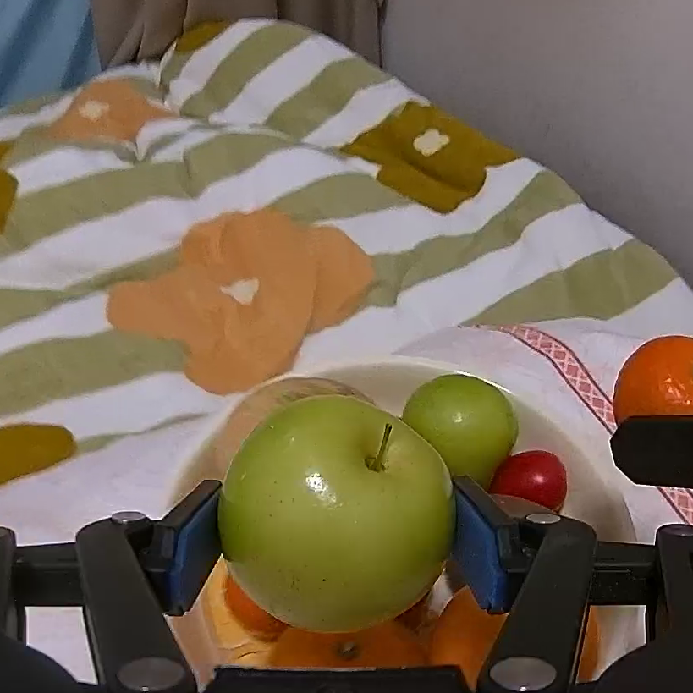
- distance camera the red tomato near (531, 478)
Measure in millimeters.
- Approximately 257 millimeters.
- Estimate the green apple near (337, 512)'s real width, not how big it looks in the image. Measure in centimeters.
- Approximately 5.0 centimeters.
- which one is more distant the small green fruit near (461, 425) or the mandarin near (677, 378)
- The small green fruit.
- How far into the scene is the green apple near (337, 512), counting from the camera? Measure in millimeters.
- Approximately 118 millimeters.
